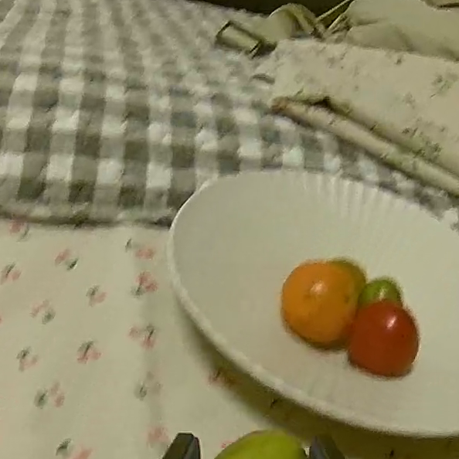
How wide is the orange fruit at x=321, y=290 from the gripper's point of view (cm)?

3.9 cm.

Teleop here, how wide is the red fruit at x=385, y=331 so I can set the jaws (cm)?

3.5 cm.

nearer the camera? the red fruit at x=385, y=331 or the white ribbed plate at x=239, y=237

The red fruit.

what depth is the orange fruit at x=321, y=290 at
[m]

0.288 m.

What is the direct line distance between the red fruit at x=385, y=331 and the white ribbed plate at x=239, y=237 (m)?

0.103 m.

